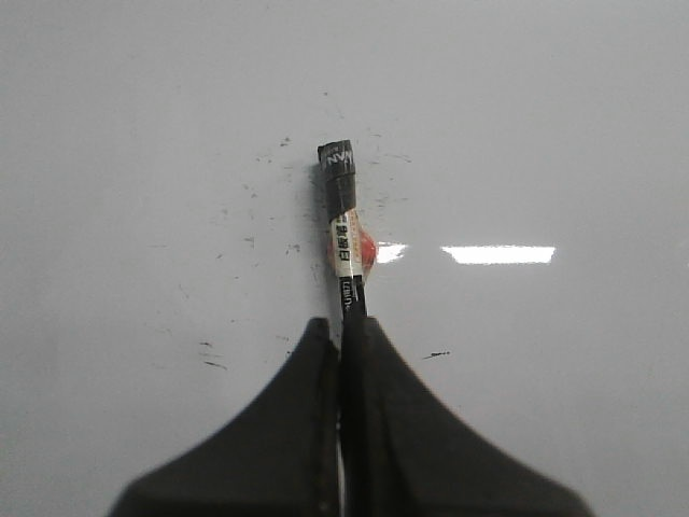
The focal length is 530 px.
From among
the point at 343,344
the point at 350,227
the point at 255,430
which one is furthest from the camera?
the point at 350,227

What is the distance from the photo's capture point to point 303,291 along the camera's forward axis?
1.051 ft

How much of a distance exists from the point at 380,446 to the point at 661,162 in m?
0.337

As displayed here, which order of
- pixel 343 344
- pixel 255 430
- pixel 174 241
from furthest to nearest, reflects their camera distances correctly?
pixel 174 241, pixel 343 344, pixel 255 430

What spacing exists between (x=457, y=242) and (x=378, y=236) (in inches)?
1.93

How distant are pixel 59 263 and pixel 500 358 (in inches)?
10.72

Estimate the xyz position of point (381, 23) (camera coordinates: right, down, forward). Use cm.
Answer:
(2.3, -13.4, 33.6)

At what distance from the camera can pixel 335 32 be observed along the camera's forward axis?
1.098 feet

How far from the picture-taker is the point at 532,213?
0.333 metres

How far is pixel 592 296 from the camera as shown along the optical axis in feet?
1.074

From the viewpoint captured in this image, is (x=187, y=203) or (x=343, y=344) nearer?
(x=343, y=344)

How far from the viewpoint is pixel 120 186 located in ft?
1.067

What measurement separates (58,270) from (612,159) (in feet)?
1.149

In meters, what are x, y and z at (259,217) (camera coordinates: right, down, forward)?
(-0.053, -0.011, 0.325)

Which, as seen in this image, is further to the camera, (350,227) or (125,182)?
(125,182)

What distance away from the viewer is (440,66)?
33.7 cm

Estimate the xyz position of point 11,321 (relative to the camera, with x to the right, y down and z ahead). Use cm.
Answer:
(-20.0, 5.2, 31.8)

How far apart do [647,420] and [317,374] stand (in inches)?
11.78

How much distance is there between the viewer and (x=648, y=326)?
325 millimetres

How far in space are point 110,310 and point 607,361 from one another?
301 mm

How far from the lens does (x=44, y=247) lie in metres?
0.324

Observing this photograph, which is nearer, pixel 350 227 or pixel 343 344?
pixel 343 344

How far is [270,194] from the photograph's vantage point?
1.071 feet
